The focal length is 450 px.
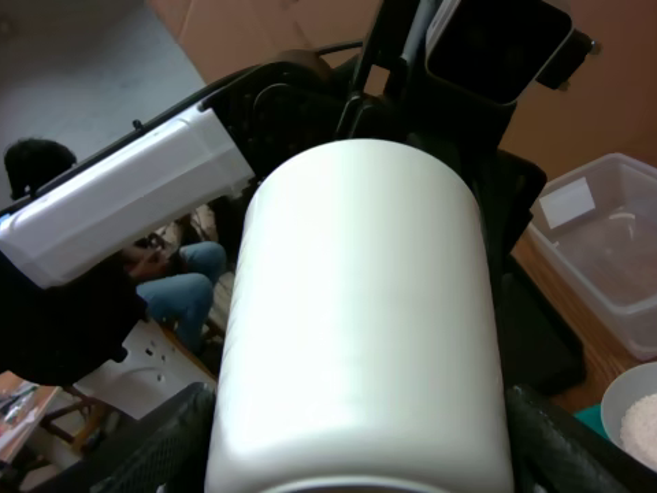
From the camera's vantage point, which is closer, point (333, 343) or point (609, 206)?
point (333, 343)

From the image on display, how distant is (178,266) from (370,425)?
2.032 meters

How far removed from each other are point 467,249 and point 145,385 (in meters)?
0.342

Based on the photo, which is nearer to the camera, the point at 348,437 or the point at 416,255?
the point at 348,437

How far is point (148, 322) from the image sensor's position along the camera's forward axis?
393mm

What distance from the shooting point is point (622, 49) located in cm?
77.5

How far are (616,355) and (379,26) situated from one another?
1.612 feet

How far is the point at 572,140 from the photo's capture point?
33.86 inches

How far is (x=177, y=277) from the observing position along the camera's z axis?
183.6cm

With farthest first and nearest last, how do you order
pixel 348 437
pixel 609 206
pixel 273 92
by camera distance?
pixel 609 206, pixel 273 92, pixel 348 437

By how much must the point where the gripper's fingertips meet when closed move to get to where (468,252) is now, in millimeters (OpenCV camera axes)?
(27, -33, 8)

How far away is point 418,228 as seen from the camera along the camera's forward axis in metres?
0.098

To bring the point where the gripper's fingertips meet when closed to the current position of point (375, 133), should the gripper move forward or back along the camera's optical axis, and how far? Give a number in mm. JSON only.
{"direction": "forward", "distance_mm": 87}

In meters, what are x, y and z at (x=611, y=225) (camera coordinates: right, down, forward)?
(0.462, -0.035, 0.692)

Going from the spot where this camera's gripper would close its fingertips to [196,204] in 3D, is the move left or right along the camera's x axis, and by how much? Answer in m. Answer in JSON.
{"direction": "left", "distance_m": 0.091}

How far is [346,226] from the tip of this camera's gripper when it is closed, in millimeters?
39

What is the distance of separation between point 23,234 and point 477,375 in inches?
12.63

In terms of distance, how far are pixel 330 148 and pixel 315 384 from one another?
60 mm

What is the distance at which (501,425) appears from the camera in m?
0.081

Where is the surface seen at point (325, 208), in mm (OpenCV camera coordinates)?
(-1, -9, 101)

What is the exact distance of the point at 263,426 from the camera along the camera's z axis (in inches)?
2.99

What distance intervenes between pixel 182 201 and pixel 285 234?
0.692 feet

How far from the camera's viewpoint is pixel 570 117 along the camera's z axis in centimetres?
83.8

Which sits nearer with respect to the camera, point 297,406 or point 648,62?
point 297,406

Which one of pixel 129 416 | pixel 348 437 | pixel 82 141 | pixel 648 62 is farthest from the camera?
pixel 82 141

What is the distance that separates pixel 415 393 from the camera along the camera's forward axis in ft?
0.248

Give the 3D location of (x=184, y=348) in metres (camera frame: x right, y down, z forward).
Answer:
(-0.132, 0.093, 0.417)
